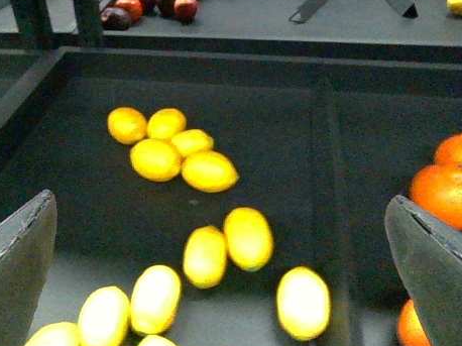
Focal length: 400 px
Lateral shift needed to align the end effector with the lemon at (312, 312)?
Right: 12.7 centimetres
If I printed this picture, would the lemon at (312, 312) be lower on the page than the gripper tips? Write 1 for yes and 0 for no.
1
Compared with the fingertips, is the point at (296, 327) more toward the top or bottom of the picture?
Bottom
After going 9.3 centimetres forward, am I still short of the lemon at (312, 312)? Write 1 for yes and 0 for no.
1
